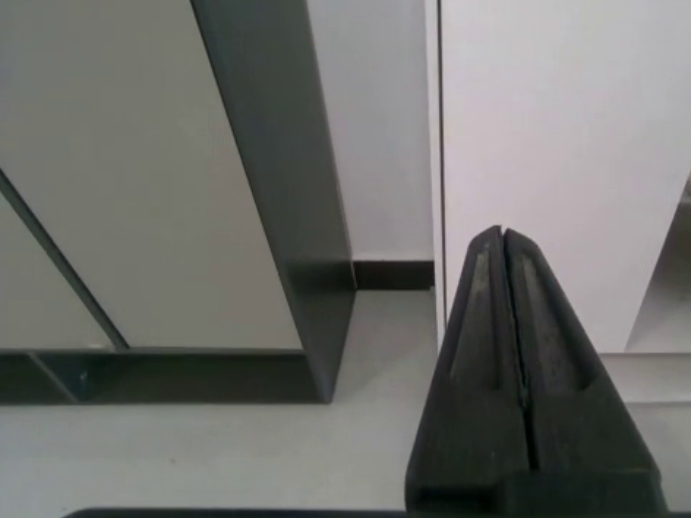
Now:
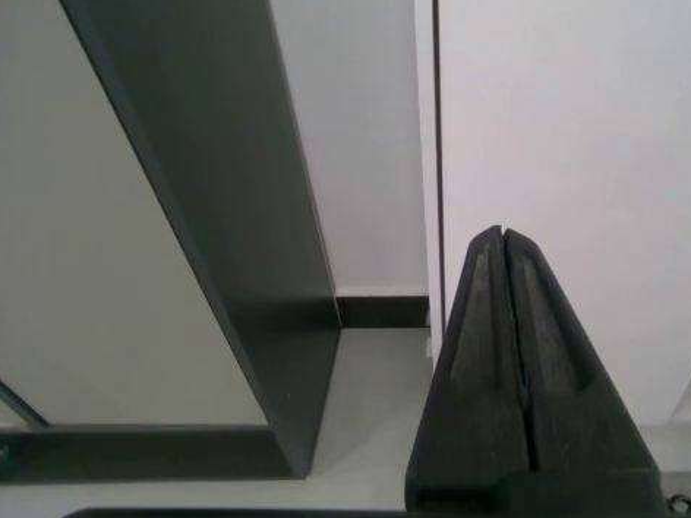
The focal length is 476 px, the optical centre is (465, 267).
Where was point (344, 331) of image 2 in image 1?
[358, 292]
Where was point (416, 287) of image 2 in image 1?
[422, 252]
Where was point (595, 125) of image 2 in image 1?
[548, 100]
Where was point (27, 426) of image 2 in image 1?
[112, 348]
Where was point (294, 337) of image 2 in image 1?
[322, 284]
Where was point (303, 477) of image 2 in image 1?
[328, 403]
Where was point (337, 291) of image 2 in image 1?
[354, 256]
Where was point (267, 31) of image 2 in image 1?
[306, 35]
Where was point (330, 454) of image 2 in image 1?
[348, 387]
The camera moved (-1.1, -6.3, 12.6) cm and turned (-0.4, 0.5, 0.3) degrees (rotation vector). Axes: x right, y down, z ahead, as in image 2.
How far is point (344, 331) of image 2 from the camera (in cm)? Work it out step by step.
Match in image 1: (358, 292)
Lens distortion: small
Without the rotation = (358, 292) rotated by (0.4, -0.5, -0.3) degrees = (354, 289)
Shift in y = 289 − 331 = -42 px
Pixels from centre = 289 − 267 = 22 px
Depth = (focal length × move down − pixels from centre × move ahead) / shift = (476 × (-6.3) − 22 × 12.6) / (-42) = (-2998.8 − 277.2) / (-42) = -3276 / (-42) = 78.0 cm
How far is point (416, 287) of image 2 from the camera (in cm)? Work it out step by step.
Match in image 1: (422, 252)
Lens distortion: small
Without the rotation = (422, 252) rotated by (0.4, -0.5, -0.3) degrees = (418, 249)
Shift in y = 249 − 287 = -38 px
Pixels from centre = 249 − 267 = -18 px
Depth = (focal length × move down − pixels from centre × move ahead) / shift = (476 × (-6.3) − (-18) × 12.6) / (-38) = (-2998.8 − (-226.8)) / (-38) = -2772 / (-38) = 72.9 cm
